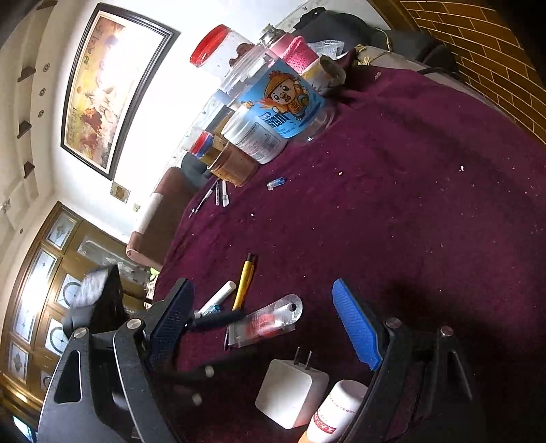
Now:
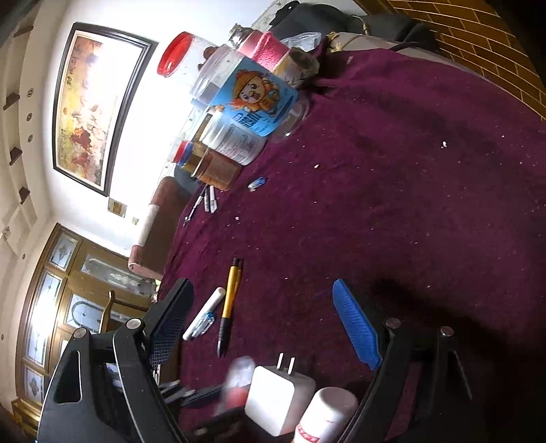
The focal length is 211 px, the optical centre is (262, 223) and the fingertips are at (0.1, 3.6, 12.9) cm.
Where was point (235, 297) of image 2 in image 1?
[247, 291]
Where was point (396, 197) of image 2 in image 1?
[414, 209]
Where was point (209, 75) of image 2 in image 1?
[243, 72]
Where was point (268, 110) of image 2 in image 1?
[295, 113]
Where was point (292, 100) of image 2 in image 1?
[319, 107]
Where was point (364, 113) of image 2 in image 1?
[388, 130]
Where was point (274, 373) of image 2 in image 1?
[291, 366]
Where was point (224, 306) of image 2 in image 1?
[235, 299]
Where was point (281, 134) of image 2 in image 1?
[303, 138]
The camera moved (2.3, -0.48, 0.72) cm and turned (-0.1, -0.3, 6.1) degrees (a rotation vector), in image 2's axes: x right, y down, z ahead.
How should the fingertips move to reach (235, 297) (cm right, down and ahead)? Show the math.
In image 1: (247, 291)
Lens distortion: small
With the camera's turn undone = (247, 291) rotated by (0.1, 0.3, -6.1) degrees = (255, 292)
Shift in x = 255 − 235 = 20 px
Pixels from centre = 255 − 262 = -7 px
Depth = (focal length × move right − pixels from centre × move ahead) ÷ shift = (211 × 2.3 − (-7) × 0.72) ÷ 20 = (485.3 − (-5.04)) ÷ 20 = 490.34 ÷ 20 = 24.5 cm
Right of the camera ≈ -3.3 cm
Down from the camera ≈ 9.0 cm
Offset = (right, down, depth) − fingertips = (-3.3, 9.0, 24.5) − (0.1, 3.6, 12.9) = (-3.4, 5.4, 11.6) cm
Is that point where the fingertips would close? no
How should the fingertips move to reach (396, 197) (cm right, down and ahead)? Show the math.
In image 1: (414, 209)
Lens distortion: too large to triangulate
Depth ≈ 12.2 cm
Right of the camera ≈ 9.1 cm
Down from the camera ≈ -1.8 cm
Offset = (right, down, depth) − fingertips = (9.1, -1.8, 12.2) − (0.1, 3.6, 12.9) = (9.0, -5.4, -0.7) cm
Is that point where the fingertips would close? no
